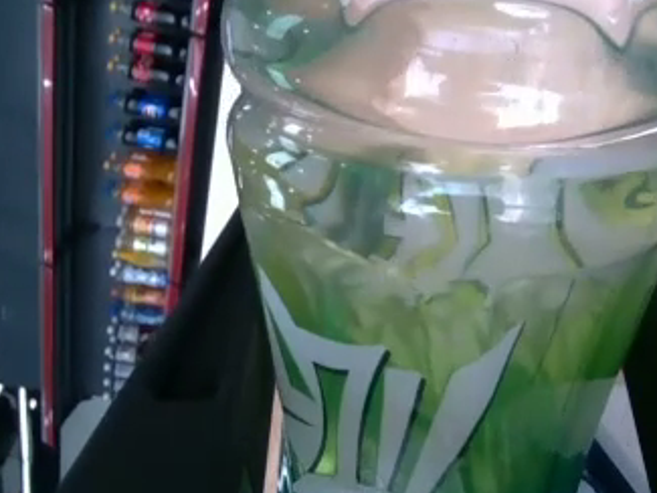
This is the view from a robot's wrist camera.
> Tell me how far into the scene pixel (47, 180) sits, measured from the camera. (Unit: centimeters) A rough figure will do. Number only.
182
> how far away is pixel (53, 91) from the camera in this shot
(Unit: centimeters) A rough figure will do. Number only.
172
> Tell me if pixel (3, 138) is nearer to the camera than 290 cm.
yes
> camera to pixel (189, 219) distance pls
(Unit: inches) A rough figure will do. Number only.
74
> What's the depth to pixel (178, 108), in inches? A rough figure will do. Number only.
70
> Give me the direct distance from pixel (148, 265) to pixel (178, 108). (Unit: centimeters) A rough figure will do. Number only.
48
